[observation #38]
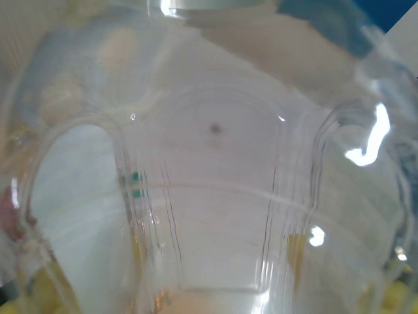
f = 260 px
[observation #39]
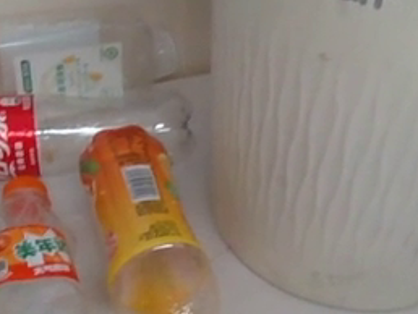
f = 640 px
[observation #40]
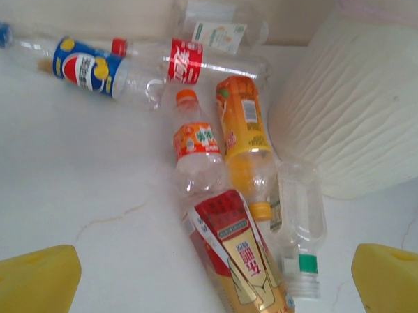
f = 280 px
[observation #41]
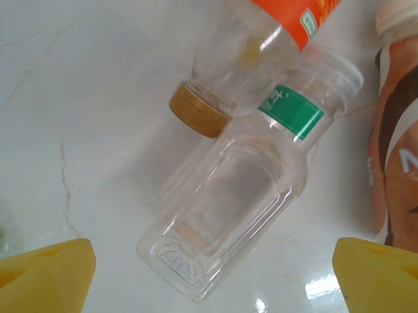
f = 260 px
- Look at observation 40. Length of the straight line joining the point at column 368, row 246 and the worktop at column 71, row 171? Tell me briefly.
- About 32.2 cm, straight-line.
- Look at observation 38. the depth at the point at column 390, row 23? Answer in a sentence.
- That's 53.5 cm.
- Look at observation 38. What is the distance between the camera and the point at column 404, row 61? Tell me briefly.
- 57.2 cm, roughly.
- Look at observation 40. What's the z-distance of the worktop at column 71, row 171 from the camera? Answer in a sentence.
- The depth is 32.6 cm.
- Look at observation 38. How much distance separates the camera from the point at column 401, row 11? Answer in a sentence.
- The camera is 51.5 cm from the point at column 401, row 11.
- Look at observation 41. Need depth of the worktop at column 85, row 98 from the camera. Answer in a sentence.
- It's about 20.8 cm away.
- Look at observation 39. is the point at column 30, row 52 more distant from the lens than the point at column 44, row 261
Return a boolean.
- True
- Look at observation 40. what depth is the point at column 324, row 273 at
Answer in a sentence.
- It's about 35.2 cm away.
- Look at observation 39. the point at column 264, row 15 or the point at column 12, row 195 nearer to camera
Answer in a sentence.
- The point at column 264, row 15 is closer.
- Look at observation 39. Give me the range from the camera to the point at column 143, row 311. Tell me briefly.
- About 37.7 cm.
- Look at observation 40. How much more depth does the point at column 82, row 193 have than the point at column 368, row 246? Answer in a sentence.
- I'd say 23.3 cm.
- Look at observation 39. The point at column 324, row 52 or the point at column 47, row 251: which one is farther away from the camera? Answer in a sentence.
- The point at column 47, row 251 sits farther back.
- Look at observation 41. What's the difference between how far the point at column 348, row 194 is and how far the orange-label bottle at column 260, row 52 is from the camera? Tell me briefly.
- Just about 4.2 cm.
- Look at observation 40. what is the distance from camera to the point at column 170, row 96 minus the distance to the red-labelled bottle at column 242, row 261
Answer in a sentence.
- The gap is 15.1 cm.
